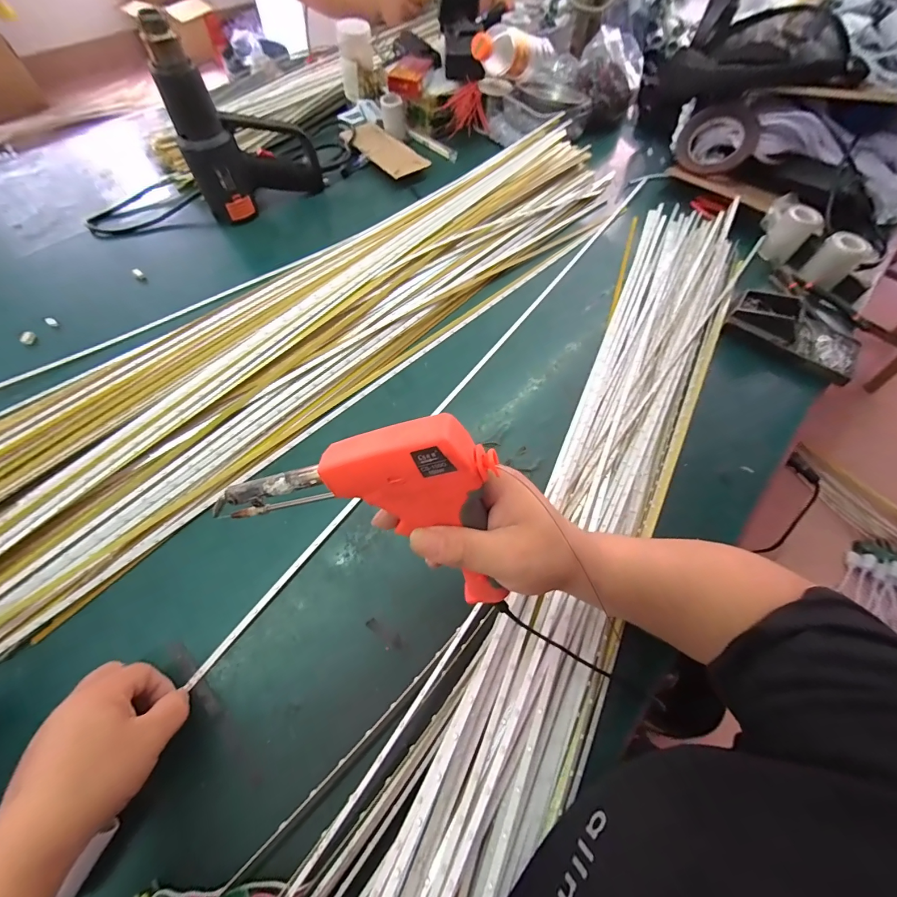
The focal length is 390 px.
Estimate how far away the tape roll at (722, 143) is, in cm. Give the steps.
Edges: (676, 140), (759, 140)
Real span ≈ 14.8 cm
Apparent span = 759 − 676 = 83 px
Distance = focal length × real span / apparent span = 390 × 14.8 / 83 = 69.5 cm
